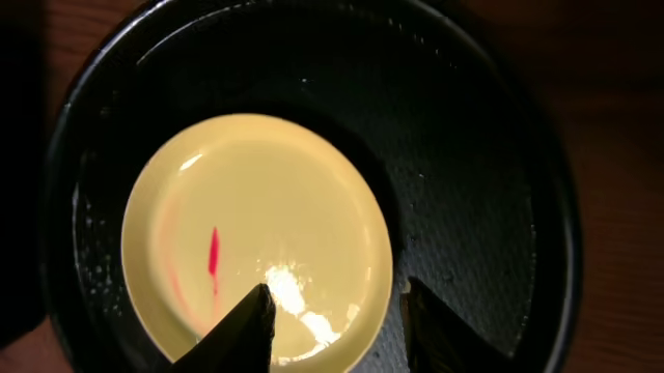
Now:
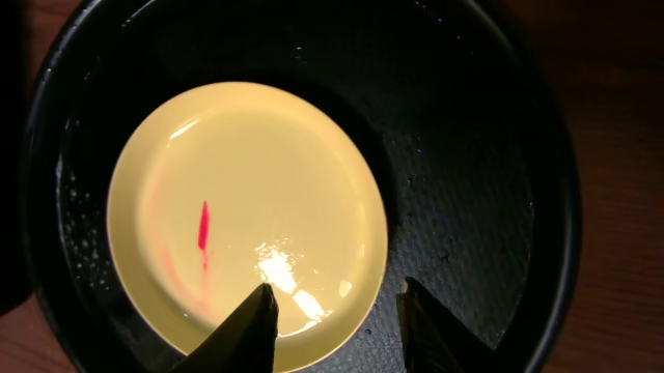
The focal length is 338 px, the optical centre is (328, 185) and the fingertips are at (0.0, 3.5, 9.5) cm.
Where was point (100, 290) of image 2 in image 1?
[113, 316]
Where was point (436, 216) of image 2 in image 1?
[439, 239]
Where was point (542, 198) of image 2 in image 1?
[543, 220]
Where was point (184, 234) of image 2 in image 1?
[195, 261]
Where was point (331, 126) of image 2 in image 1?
[334, 154]
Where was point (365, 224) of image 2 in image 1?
[370, 247]
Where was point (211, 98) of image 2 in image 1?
[219, 130]
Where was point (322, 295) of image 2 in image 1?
[330, 318]
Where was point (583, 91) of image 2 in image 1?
[580, 117]
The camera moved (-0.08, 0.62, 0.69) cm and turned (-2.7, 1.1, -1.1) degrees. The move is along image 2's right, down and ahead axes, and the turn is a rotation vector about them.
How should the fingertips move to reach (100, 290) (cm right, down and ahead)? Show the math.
Same point in image 1: (113, 316)
Lens distortion: small
Corrected for the turn = (113, 316) rotated by (2.7, -1.1, 1.1) degrees = (105, 295)
Shift in x = 105 − 100 = 5 px, too small to triangulate
Estimated depth ≈ 25.4 cm
Right of the camera ≈ -17.4 cm
Down from the camera ≈ 8.0 cm
Offset = (right, down, depth) − fingertips = (-17.4, 8.0, 25.4) − (0.0, 3.5, 9.5) = (-17.4, 4.5, 15.9) cm
Between the fingers? no
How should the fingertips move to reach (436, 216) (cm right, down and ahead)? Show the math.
Same point in image 1: (439, 239)
Lens distortion: small
Corrected for the turn = (439, 239) rotated by (2.7, -1.1, 1.1) degrees = (430, 225)
Shift in y = 225 − 216 = 9 px, too small to triangulate
Estimated depth ≈ 19.9 cm
Right of the camera = (x − centre x) × depth ÷ focal length = (436 − 328) × 19.9 ÷ 338 = 6.4 cm
Down from the camera = (y − centre y) × depth ÷ focal length = (216 − 185) × 19.9 ÷ 338 = 1.8 cm
Offset = (right, down, depth) − fingertips = (6.4, 1.8, 19.9) − (0.0, 3.5, 9.5) = (6.4, -1.7, 10.4) cm
Between the fingers? no
